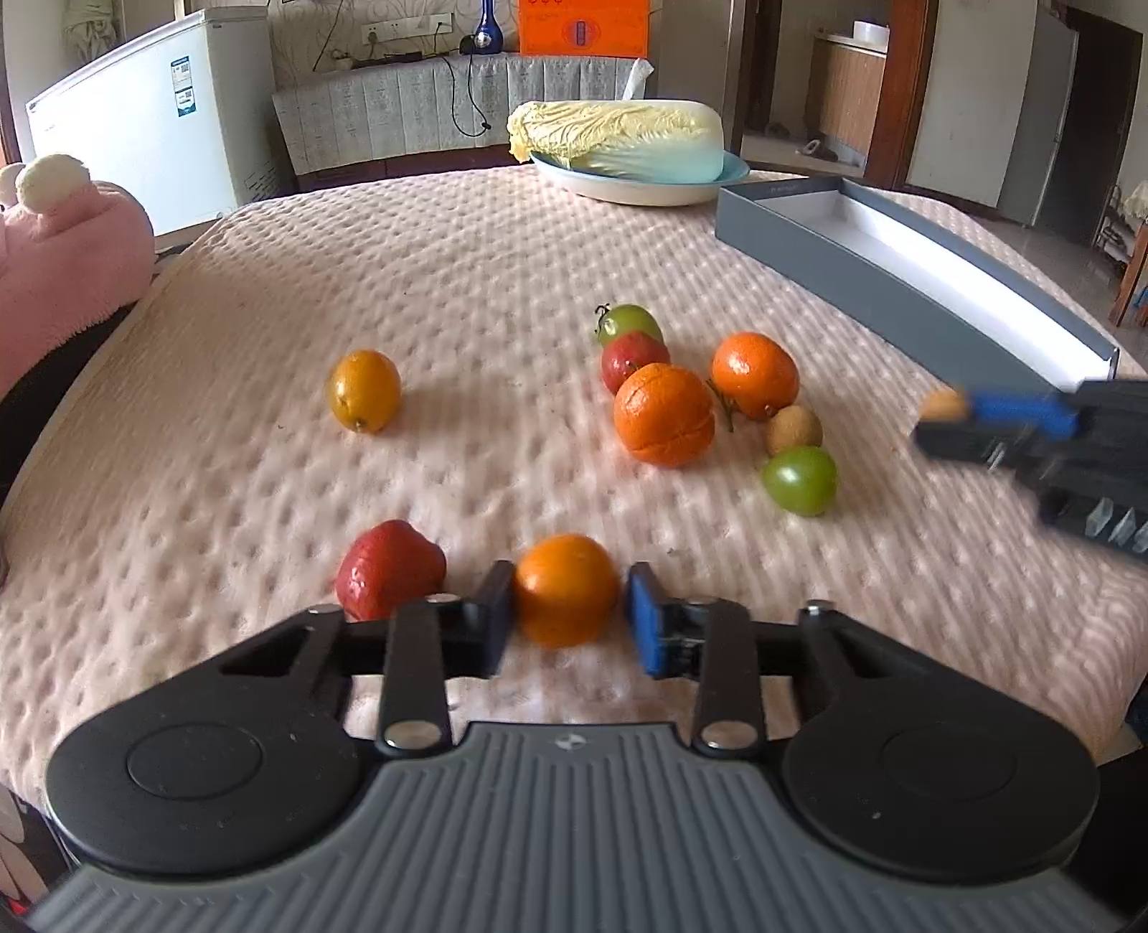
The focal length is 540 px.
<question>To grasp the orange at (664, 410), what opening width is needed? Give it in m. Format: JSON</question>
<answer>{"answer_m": 0.04}</answer>
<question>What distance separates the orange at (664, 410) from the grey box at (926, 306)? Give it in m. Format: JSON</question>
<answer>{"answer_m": 0.19}</answer>
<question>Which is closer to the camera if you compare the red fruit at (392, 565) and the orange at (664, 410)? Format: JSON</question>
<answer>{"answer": "red fruit"}</answer>
